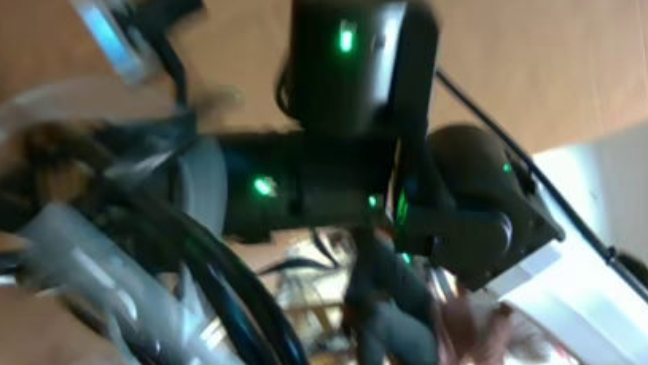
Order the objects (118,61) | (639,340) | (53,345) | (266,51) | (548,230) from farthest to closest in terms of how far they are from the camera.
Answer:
(266,51)
(53,345)
(639,340)
(548,230)
(118,61)

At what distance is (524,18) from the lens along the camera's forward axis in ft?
2.71

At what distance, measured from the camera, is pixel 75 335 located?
0.45m

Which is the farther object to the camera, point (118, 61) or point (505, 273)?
point (505, 273)

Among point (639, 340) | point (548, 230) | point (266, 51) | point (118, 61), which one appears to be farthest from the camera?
point (266, 51)

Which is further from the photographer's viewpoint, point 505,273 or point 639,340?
point 639,340

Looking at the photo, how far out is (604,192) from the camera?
150.31 inches

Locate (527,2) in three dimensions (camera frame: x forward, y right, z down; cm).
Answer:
(81.6, 31.5, -27.7)

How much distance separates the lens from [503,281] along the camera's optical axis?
0.894ft

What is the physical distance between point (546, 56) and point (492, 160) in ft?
2.17

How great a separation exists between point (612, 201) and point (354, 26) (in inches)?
165.49

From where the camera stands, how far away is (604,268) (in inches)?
11.27

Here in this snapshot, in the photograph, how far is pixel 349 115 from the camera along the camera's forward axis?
24.2 centimetres

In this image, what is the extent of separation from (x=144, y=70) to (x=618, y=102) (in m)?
0.85

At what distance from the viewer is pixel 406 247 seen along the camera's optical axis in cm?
25.7

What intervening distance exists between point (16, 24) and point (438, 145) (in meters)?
0.46

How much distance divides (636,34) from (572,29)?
101 millimetres

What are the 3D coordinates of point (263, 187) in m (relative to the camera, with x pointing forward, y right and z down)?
(0.257, -0.030, 0.003)

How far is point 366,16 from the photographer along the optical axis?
22.2cm

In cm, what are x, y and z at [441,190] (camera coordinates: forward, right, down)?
(24.9, 5.7, 0.4)

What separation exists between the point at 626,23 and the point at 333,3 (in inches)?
30.67

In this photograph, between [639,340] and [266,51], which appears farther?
[266,51]

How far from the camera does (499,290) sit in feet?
0.91
